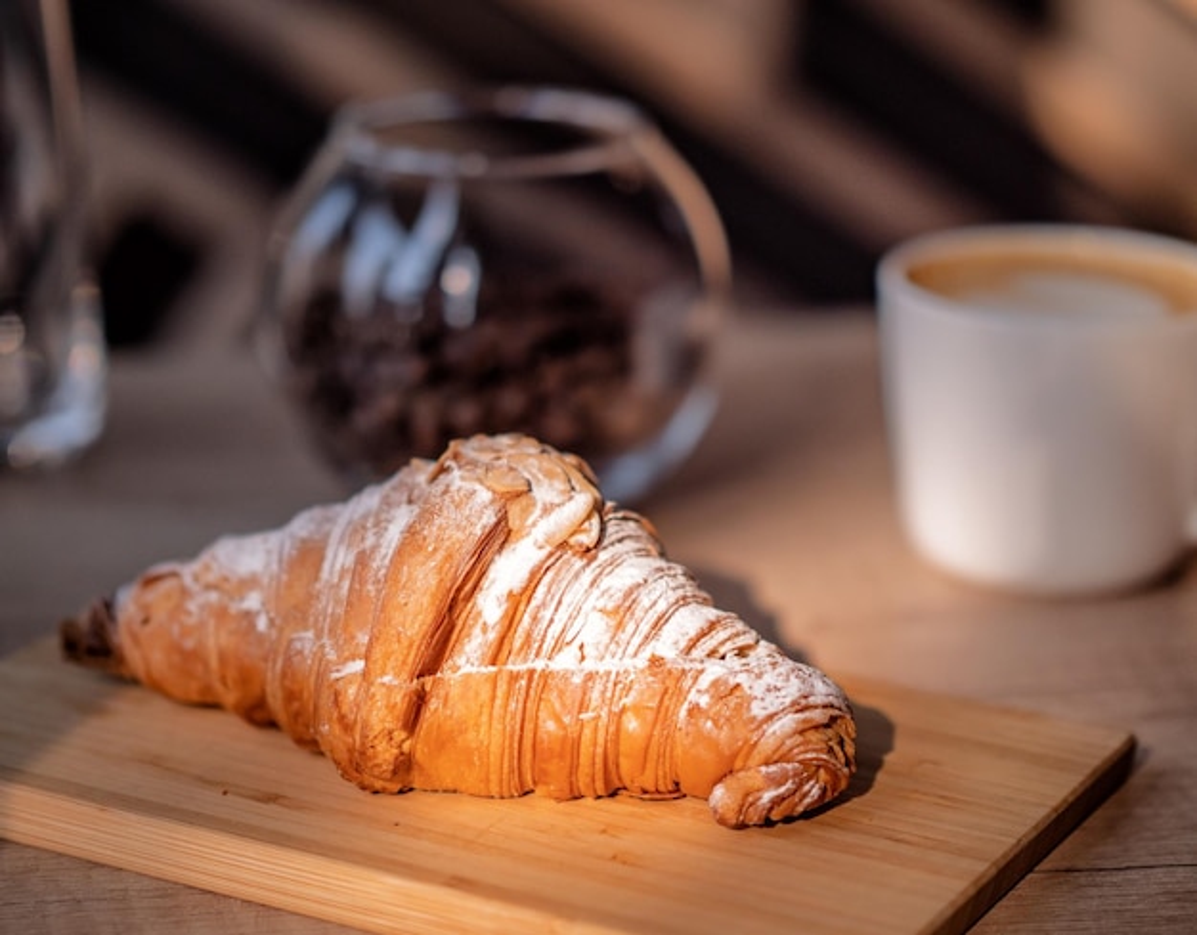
What does the baked croissant at (486, 643) measure lengthwise? Round it. -> 16 cm
If I'm looking through this camera, how far away is the baked croissant at (486, 643)? Round it. -> 55 cm
In the real world, how wide is the baked croissant at (486, 643)? Round it. -> 7 cm
will need to grip the glass jar at (500, 283), how wide is it
Round it. -> 12 cm
What's the range from the camera to the glass jar at (500, 283)? Round it. -> 69 cm
